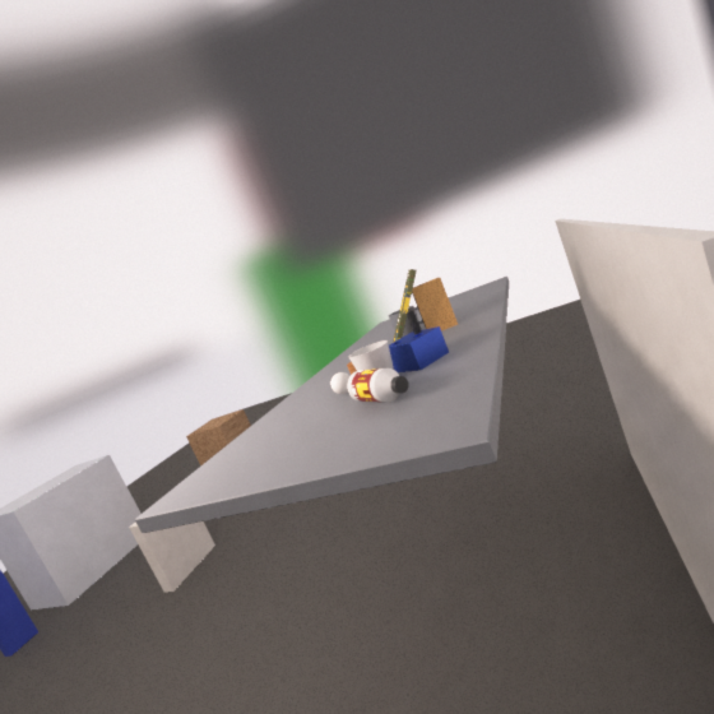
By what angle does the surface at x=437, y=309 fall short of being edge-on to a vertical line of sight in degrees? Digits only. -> 0
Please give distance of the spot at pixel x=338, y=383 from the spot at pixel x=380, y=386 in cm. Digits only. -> 22.3
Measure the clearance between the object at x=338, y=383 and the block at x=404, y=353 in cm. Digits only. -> 9.4
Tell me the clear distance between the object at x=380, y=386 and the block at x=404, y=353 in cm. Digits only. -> 10.6
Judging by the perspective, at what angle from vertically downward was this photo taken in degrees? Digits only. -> 81
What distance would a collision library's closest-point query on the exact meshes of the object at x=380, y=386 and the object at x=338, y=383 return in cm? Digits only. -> 10.7
